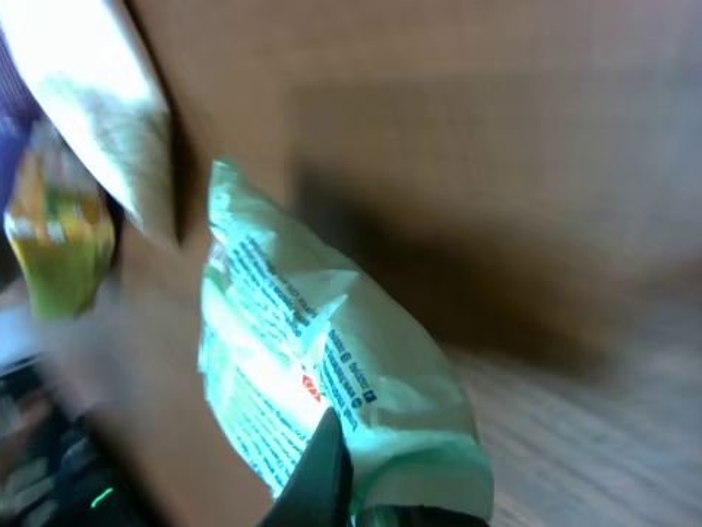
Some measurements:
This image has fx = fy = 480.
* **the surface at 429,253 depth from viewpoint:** 5.5 inches
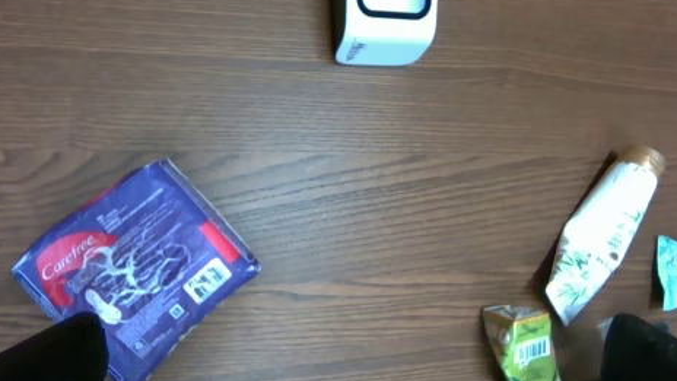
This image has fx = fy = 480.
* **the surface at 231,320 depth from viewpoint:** 16.6 inches
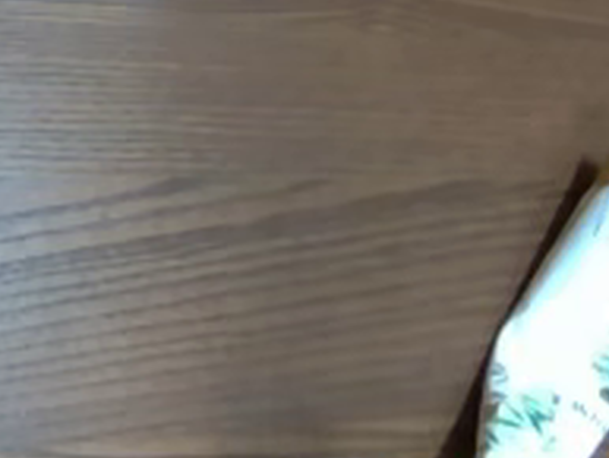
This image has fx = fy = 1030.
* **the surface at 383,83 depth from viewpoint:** 22.0 inches
